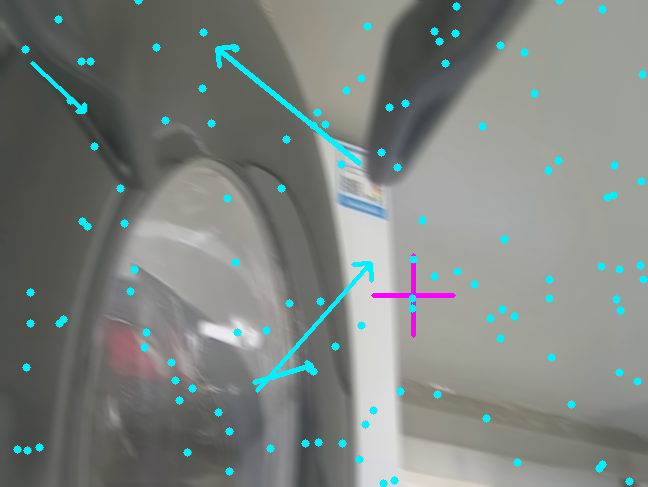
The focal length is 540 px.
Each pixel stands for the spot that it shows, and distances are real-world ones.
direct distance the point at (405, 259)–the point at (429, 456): 26.9 in
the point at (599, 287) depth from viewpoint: 39.7 in
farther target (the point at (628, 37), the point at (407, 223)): the point at (407, 223)
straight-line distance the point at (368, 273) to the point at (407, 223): 10.7 in
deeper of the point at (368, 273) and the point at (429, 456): the point at (429, 456)
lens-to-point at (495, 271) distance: 38.3 in
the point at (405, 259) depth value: 36.9 in
